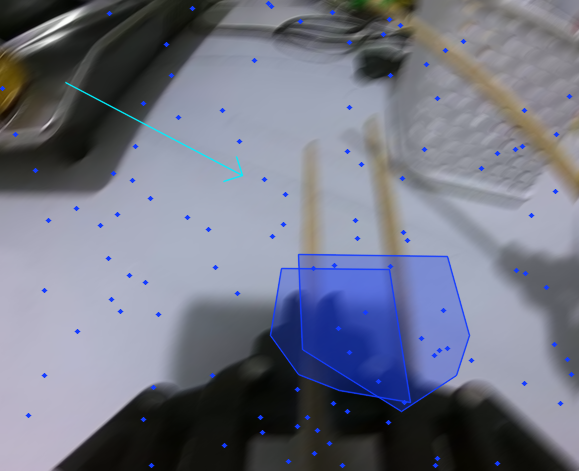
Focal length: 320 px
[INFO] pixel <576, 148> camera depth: 22 cm
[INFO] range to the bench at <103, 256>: 15 cm
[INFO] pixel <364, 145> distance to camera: 20 cm
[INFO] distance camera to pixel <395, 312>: 13 cm
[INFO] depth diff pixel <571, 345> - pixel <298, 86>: -13 cm
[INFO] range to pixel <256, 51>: 28 cm
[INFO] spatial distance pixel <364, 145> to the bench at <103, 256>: 17 cm
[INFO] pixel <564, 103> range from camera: 11 cm
